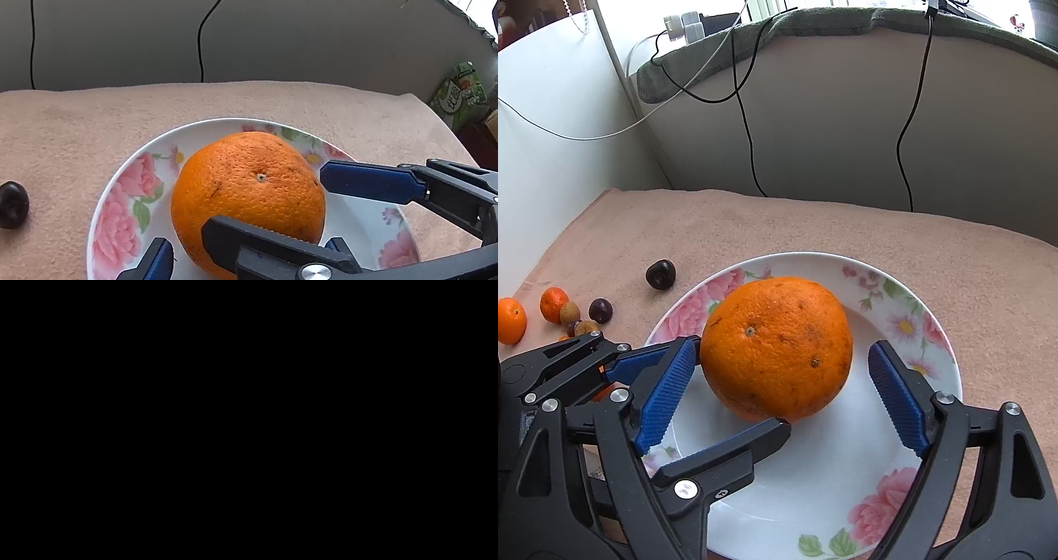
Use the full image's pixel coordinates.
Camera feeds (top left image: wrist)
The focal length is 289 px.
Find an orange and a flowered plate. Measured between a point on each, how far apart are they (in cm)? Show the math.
Orange: at (247, 196), depth ≈ 10.9 cm
Flowered plate: at (114, 232), depth ≈ 12.0 cm
Gap across the image ≈ 6.4 cm
Depth gap = 12.0 − 10.9 = 1.1 cm
Straight-line distance = √(gap across the image² + depth gap²) = √(6.4² + 1.1²) = 6.5 cm
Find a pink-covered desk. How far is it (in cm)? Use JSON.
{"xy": [20, 137], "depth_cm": 16.3}
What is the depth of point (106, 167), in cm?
17.1
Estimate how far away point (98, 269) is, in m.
0.102
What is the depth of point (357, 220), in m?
0.174
